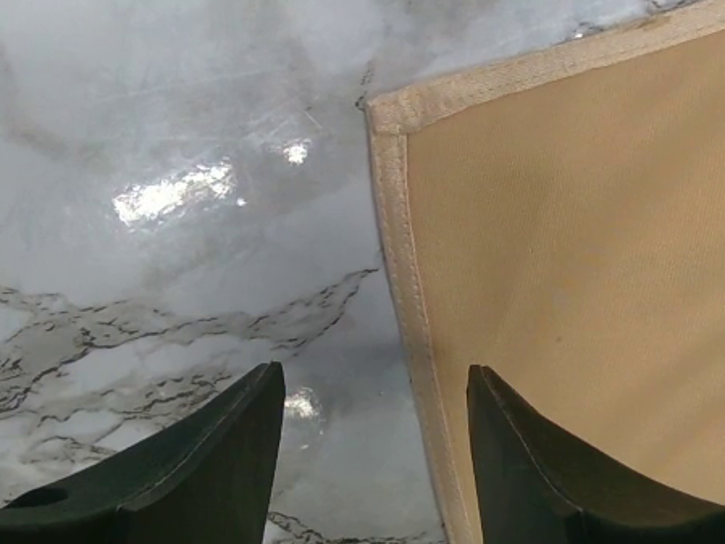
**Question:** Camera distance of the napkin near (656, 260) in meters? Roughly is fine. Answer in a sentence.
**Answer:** It's about 0.16 metres away.

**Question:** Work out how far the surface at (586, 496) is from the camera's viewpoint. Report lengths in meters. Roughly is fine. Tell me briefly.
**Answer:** 0.07 metres from the camera.

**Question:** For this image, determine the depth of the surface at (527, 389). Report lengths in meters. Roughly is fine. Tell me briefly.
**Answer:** Somewhere near 0.17 metres.

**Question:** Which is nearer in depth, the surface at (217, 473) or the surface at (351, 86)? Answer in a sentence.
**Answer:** The nearer one is the surface at (217, 473).

